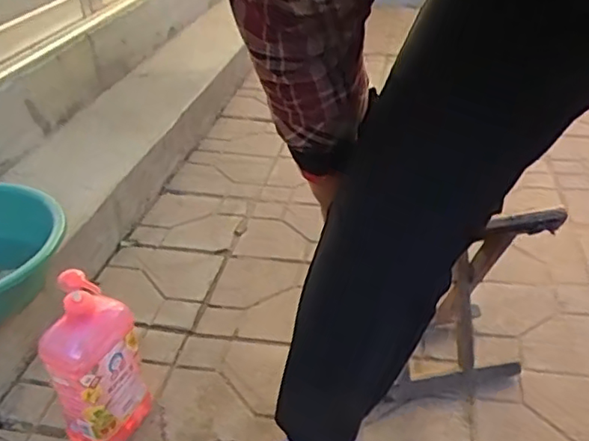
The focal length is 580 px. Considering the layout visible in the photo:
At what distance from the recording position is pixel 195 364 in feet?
3.138

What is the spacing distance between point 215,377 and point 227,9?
2104 mm

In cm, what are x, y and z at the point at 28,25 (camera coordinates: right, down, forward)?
(-67.9, -49.1, 154.6)

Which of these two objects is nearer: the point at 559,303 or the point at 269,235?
the point at 559,303

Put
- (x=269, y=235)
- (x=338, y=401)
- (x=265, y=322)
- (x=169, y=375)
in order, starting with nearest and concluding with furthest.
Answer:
(x=338, y=401) → (x=169, y=375) → (x=265, y=322) → (x=269, y=235)

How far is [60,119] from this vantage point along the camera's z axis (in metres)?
1.536

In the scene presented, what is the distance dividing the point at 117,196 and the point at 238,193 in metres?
0.354

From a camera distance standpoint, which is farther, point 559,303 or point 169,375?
point 559,303

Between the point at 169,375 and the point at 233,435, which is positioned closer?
the point at 233,435

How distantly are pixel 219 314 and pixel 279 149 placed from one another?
71.5cm

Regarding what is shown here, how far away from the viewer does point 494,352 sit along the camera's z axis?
3.251ft

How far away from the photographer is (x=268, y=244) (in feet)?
4.151

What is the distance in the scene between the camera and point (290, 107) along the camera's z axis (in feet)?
1.638

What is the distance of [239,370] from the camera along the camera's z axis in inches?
36.53

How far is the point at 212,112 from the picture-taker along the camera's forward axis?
75.56 inches

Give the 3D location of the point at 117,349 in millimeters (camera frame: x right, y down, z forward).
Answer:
(-234, 171, 750)

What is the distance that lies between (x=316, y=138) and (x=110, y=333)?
404 millimetres

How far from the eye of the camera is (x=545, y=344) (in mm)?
968

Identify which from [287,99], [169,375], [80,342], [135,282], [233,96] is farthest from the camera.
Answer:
[233,96]

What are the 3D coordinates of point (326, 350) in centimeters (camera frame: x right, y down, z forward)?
(3.2, 13.2, 57.3)

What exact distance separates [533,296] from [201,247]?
69.1 cm

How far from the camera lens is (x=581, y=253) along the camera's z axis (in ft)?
3.850

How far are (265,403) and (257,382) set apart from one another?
0.150 feet
